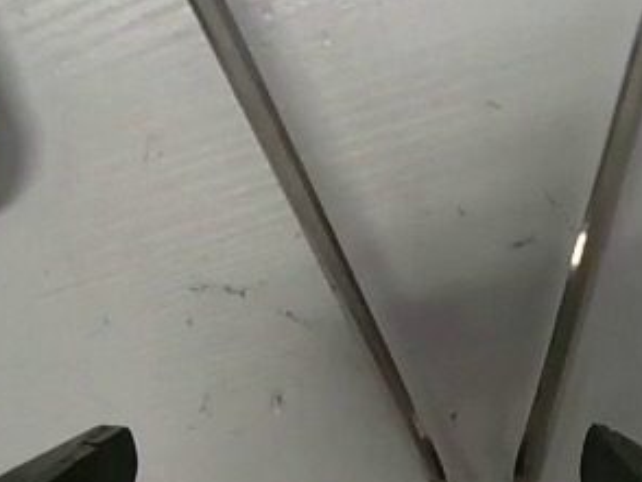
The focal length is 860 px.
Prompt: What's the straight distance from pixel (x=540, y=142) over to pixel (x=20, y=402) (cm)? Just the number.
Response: 17

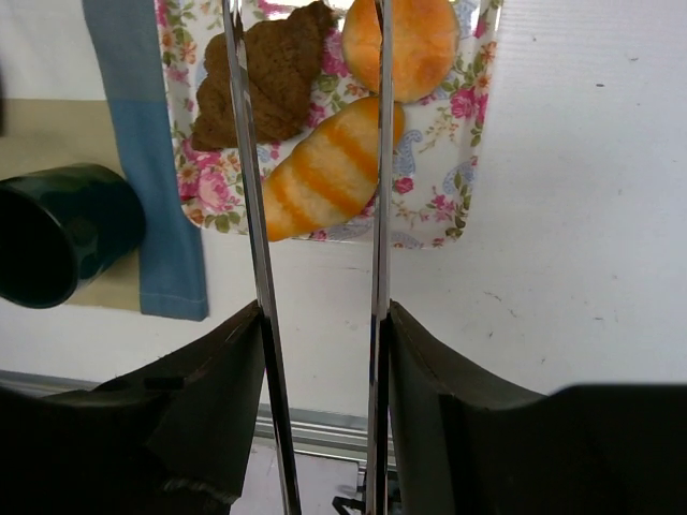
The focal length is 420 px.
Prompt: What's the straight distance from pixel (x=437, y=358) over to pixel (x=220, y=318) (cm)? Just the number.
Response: 31

